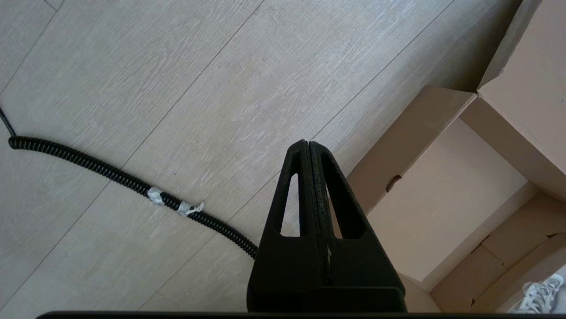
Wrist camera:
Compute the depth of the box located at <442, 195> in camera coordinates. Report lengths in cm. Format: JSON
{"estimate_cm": 53.3}
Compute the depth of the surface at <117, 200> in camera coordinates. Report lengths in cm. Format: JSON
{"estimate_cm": 53.2}
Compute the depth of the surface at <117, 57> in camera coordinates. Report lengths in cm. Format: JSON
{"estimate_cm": 43.4}
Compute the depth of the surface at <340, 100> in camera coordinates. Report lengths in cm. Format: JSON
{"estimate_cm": 46.4}
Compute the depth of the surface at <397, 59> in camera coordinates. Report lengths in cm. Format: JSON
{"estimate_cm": 44.0}
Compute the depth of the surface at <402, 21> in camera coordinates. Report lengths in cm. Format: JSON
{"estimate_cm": 41.8}
